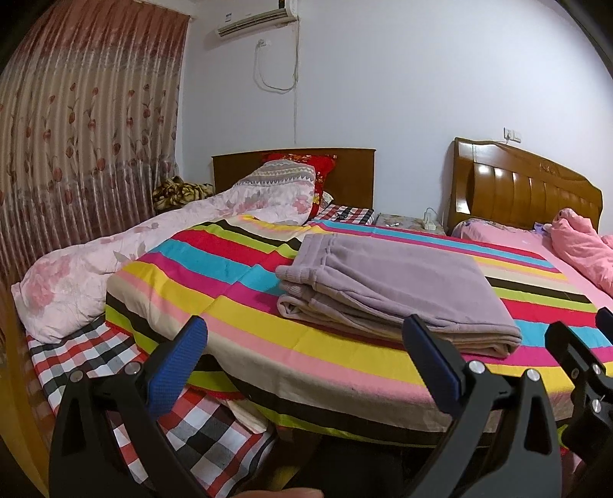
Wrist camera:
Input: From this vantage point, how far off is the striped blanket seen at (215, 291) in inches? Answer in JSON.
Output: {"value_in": 14.3}
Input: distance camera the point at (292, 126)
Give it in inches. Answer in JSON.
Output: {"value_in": 68.3}
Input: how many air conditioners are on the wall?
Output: There is one air conditioner, mounted high on the wall.
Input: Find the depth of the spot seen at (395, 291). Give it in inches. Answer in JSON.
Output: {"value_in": 10.2}
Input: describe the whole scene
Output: A bedroom with white walls, wooden headboards and a curtain on the left. A multicoloured striped cover is spread across the middle with a folded greyish-mauve fabric item on top, and there is floral and pink bedding on either side. Black gripper parts with blue pads show along the bottom and right edges.
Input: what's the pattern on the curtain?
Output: Reddish floral or leafy print
